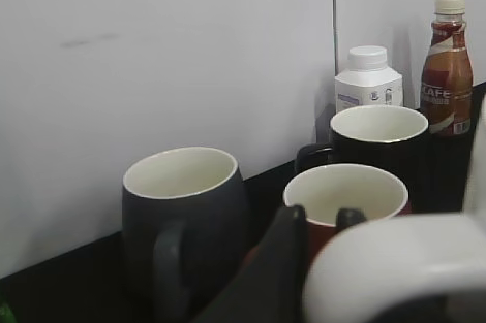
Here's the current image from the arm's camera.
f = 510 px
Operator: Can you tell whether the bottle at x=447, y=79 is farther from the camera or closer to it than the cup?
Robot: farther
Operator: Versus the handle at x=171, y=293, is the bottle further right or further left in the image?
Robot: right
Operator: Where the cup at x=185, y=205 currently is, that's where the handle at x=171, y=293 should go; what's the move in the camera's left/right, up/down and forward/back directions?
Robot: right: 0.1 inches / up: 1.8 inches / forward: 1.0 inches
